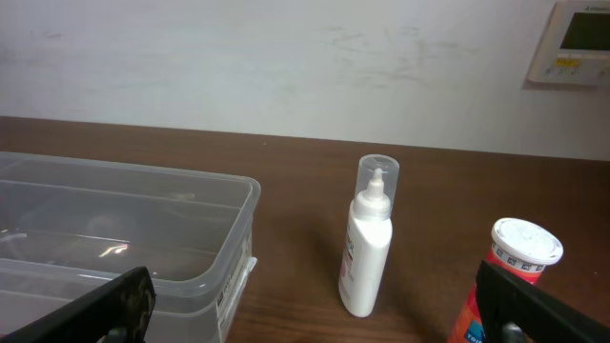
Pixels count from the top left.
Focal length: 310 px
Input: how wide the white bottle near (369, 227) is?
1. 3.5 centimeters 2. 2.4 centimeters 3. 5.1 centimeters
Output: 1
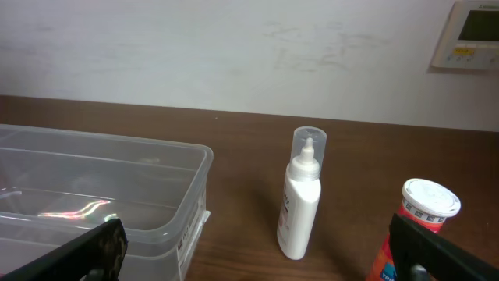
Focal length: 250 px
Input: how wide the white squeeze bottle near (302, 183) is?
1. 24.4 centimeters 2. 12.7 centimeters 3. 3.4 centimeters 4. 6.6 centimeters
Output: 3
